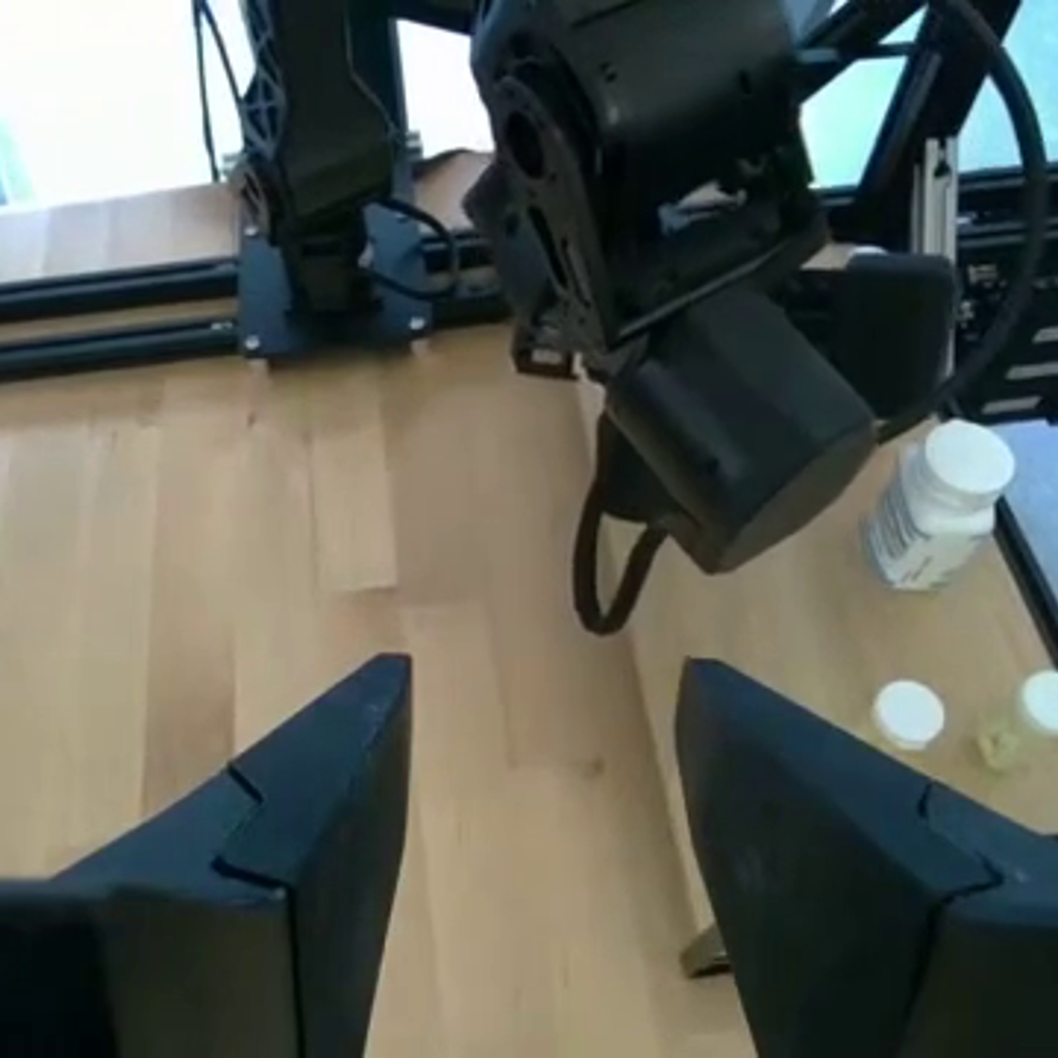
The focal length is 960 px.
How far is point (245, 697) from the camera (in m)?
0.503
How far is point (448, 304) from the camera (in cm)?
62.3
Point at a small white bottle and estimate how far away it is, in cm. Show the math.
Pixel: (936, 512)
Endpoints: (896, 585), (982, 428)
Apparent size = sqrt((982 - 896)**2 + (585 - 428)**2) = 179 px
Actual size ~ 8.6 cm
Distance = focal length * actual size / apparent size = 960 * 8.6 / 179 = 46.1 cm
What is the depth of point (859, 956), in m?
0.067
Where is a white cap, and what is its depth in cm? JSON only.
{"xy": [1053, 700], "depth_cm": 38.9}
